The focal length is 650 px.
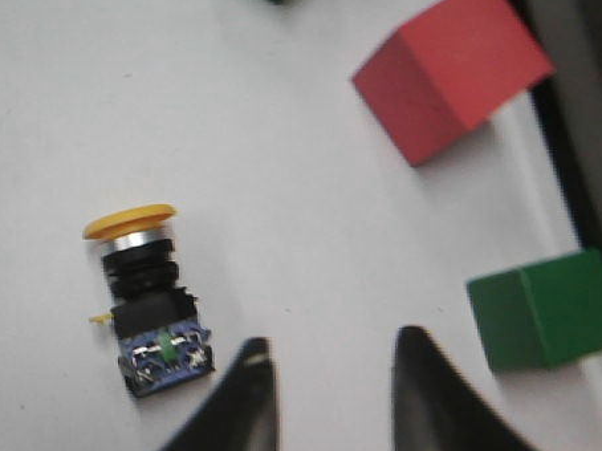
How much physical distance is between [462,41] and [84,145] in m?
0.18

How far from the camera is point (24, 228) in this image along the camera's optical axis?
28.4 cm

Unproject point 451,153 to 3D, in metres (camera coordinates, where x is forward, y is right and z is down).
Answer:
(0.351, 0.082, -0.039)

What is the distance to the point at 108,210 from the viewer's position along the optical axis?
296 mm

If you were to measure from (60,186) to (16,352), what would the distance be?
72 millimetres

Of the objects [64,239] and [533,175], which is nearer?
[64,239]

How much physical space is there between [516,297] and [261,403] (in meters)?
0.23

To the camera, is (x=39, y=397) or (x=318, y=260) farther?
(x=318, y=260)

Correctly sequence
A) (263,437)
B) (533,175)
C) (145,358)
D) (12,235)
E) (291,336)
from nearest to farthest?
(263,437)
(145,358)
(12,235)
(291,336)
(533,175)

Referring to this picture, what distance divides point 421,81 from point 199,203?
117mm

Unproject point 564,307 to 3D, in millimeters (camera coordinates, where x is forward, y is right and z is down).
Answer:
(297, 121, 37)

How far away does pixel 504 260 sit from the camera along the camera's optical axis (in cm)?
34.9

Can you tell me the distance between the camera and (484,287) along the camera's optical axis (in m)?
0.32

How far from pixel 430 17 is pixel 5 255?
21.0 cm

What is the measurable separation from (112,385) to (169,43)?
6.31 inches

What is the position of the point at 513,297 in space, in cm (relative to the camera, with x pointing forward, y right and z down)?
(30.2, 9.9, 3.4)

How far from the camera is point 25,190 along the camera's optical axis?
11.33 inches

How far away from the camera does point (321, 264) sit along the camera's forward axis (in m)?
0.32

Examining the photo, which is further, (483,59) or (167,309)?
(483,59)

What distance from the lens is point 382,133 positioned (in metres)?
0.34

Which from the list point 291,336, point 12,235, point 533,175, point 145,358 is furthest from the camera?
point 533,175

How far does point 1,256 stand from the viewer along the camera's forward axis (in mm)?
280

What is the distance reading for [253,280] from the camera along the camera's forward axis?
30.8cm
